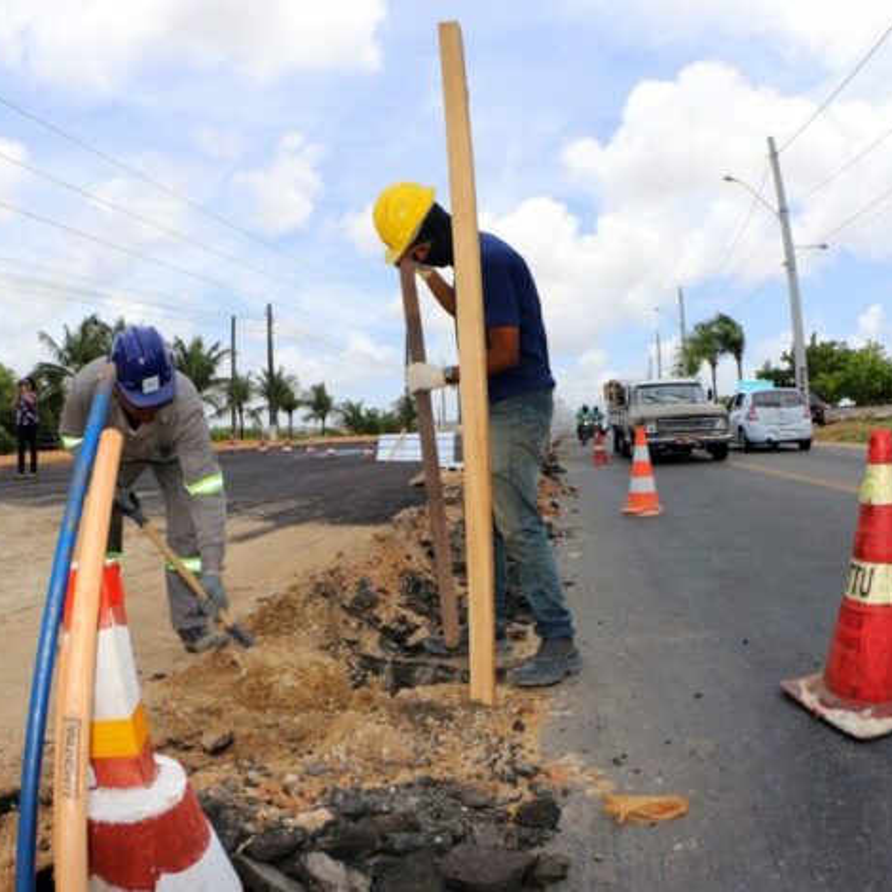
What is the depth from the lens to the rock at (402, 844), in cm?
231.8
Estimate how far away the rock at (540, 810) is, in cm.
248.6
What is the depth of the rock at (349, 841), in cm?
231.3
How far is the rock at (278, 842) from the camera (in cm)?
227.0
